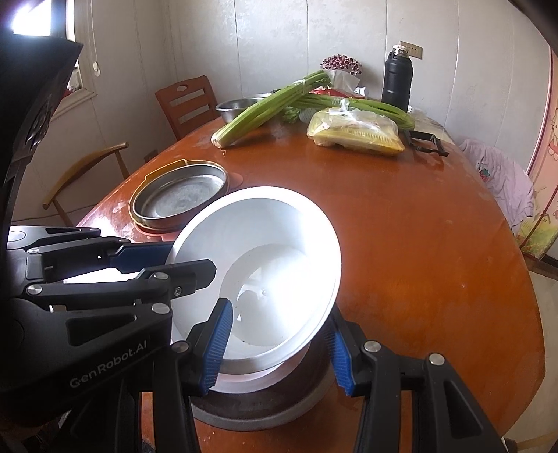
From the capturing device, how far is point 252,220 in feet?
0.510

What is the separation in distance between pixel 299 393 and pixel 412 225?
10.73 inches

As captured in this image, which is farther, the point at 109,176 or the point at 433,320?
the point at 109,176

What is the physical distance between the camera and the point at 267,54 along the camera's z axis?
0.983 m

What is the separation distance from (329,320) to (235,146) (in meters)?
0.472

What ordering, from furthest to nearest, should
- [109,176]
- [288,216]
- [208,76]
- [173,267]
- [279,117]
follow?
[208,76] > [109,176] > [279,117] > [288,216] > [173,267]

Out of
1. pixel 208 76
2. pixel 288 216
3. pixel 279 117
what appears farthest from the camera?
pixel 208 76

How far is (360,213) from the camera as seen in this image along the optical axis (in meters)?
0.306

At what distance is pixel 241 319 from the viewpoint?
14.3 centimetres

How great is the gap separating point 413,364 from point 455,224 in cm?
33.1

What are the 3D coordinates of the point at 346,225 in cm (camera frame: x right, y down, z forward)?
(8.9, -0.2, 28.9)

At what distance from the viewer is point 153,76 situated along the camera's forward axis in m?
1.006

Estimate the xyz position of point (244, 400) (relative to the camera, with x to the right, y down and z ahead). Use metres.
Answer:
(-0.022, 0.110, 0.111)

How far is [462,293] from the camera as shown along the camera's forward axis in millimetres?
198

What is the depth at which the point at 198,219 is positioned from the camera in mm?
148

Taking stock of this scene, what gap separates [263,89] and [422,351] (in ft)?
4.452

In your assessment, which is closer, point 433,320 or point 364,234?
point 433,320

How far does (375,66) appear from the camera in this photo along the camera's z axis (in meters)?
0.855

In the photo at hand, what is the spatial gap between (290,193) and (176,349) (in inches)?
4.08

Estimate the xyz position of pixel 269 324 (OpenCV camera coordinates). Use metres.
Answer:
(-0.006, 0.063, 0.136)

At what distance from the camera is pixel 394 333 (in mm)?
178

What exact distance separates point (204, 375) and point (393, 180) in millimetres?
415

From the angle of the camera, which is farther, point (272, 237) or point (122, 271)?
point (272, 237)
